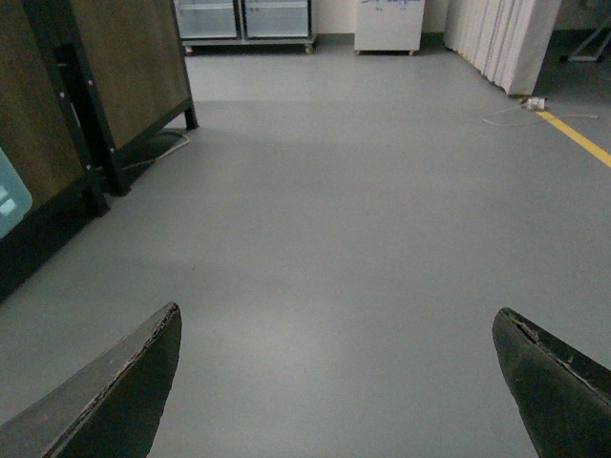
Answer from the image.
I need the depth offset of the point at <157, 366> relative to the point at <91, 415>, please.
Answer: 20 millimetres
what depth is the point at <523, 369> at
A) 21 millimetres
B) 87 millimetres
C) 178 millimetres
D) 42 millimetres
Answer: B
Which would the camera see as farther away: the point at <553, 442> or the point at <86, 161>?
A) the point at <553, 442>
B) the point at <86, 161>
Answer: B
